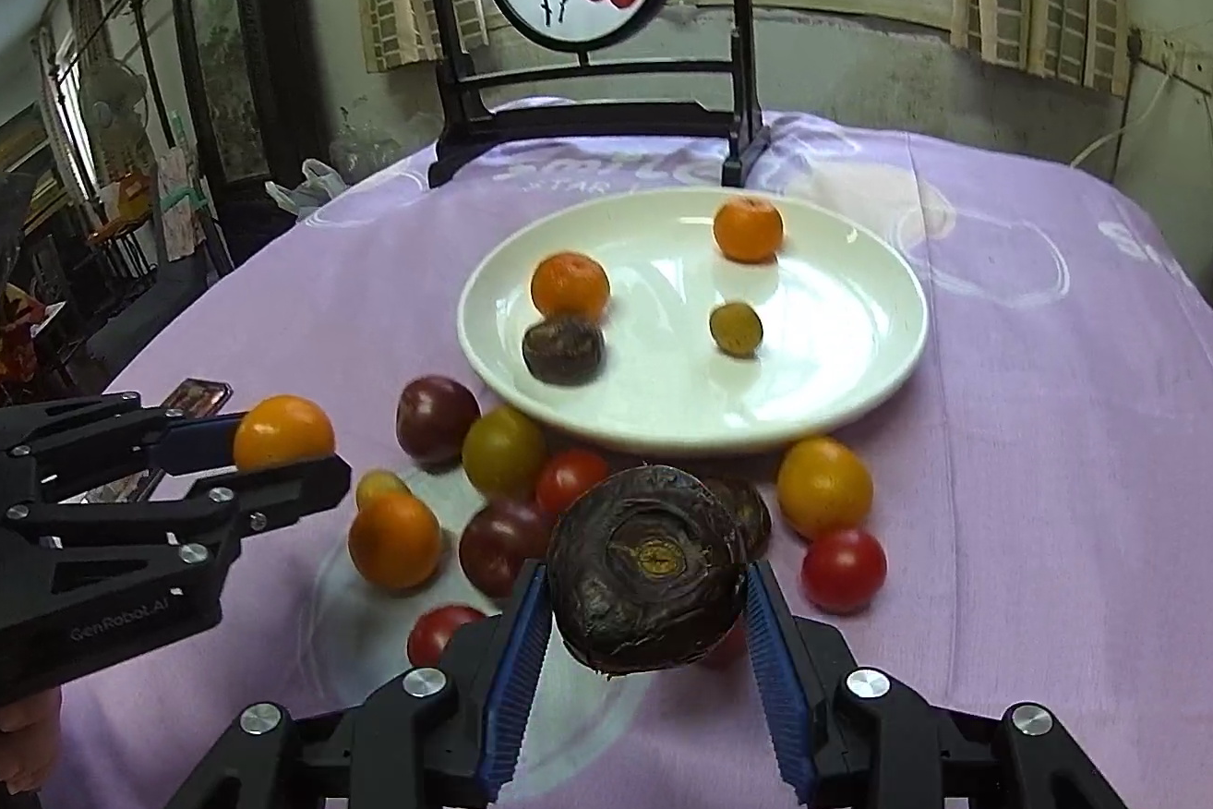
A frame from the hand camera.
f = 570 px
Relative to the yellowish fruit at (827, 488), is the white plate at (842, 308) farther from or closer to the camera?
farther

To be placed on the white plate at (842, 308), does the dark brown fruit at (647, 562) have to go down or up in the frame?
up

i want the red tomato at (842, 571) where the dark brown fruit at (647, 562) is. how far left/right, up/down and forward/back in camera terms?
left: 6.5 cm, then up: 2.0 cm, then back: 6.6 cm

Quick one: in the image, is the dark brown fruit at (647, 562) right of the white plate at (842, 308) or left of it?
left

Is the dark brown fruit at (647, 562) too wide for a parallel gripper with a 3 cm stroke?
yes

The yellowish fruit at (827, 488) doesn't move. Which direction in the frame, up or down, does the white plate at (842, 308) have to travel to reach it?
down

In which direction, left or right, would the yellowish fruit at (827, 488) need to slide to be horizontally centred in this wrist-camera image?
left

